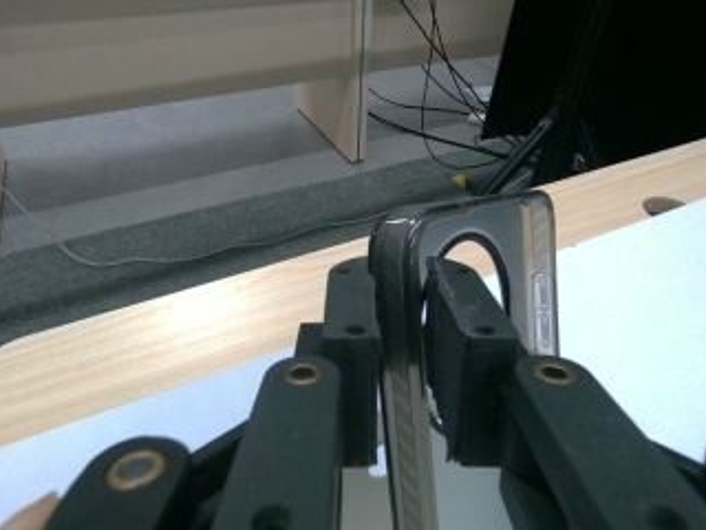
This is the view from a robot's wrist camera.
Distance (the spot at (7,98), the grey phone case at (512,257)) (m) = 1.5
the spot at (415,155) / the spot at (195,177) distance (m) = 0.8
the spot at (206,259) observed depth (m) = 1.4
